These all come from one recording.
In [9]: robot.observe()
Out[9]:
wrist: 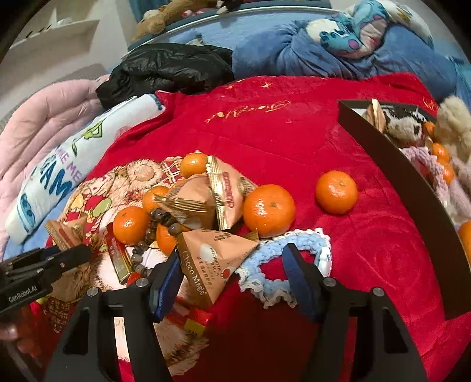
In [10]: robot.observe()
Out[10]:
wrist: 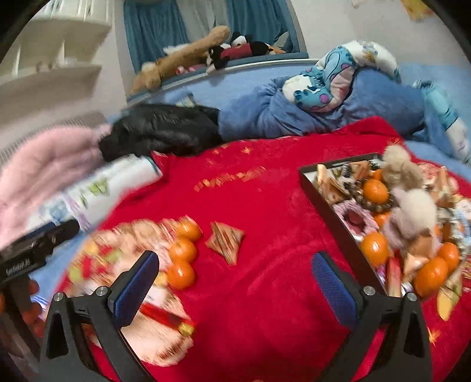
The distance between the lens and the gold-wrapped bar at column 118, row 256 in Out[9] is 147 millimetres.
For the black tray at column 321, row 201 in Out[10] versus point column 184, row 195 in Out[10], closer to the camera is the black tray at column 321, row 201 in Out[10].
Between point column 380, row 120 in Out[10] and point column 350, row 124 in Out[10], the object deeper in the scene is point column 350, row 124 in Out[10].
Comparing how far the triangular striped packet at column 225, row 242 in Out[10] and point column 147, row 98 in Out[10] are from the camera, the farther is point column 147, row 98 in Out[10].
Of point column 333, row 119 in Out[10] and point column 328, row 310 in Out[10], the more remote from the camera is point column 333, row 119 in Out[10].
